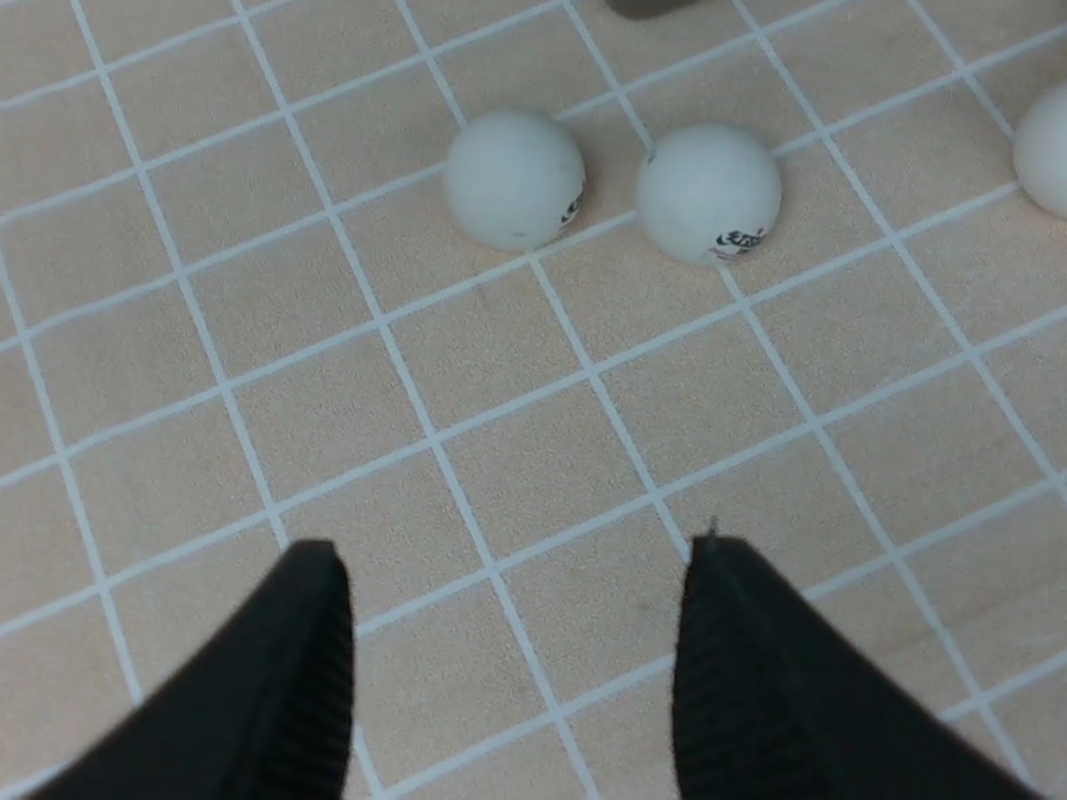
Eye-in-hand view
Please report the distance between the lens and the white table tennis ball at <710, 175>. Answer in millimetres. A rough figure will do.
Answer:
330 mm
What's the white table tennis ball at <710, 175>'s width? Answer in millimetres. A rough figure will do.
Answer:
38 mm
